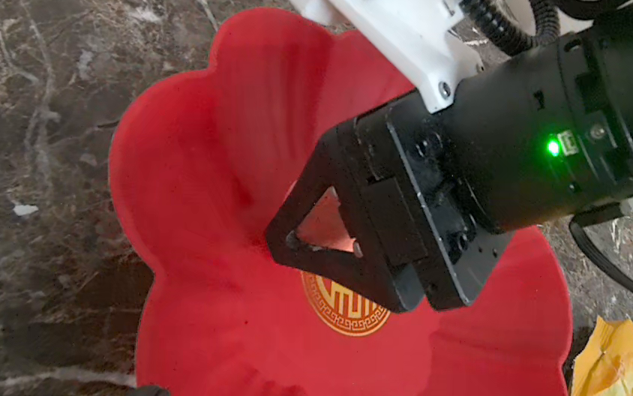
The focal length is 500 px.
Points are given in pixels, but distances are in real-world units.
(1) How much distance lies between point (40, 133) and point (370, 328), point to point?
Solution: about 0.172 m
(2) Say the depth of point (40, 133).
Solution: about 0.233 m
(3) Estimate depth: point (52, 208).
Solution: about 0.224 m
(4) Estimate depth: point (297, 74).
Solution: about 0.278 m
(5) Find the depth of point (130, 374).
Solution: about 0.215 m
